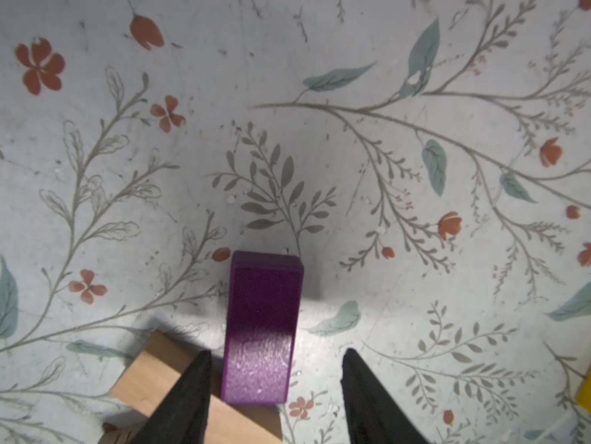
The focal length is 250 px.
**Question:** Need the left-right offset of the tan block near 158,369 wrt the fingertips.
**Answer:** left: 0.047 m

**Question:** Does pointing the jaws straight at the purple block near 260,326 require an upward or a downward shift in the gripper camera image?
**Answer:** up

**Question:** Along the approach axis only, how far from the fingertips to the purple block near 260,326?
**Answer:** 0.006 m

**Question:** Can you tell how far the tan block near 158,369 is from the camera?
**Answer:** 0.099 m

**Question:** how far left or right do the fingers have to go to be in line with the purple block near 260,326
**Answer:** left: 0.005 m

